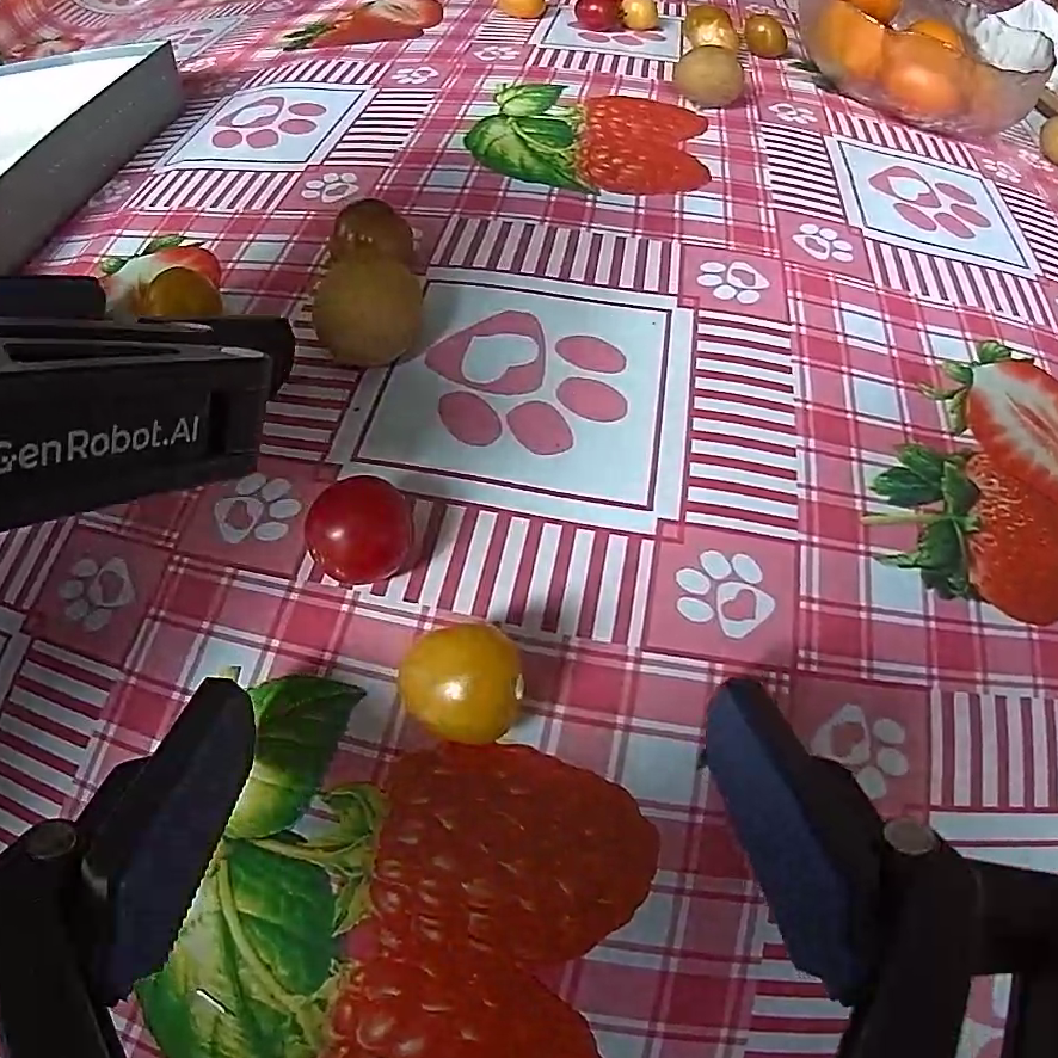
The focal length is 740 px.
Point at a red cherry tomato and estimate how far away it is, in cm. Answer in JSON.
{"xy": [360, 529], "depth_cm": 12.9}
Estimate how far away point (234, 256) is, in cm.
20.6
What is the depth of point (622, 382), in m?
0.167
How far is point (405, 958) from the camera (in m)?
0.101
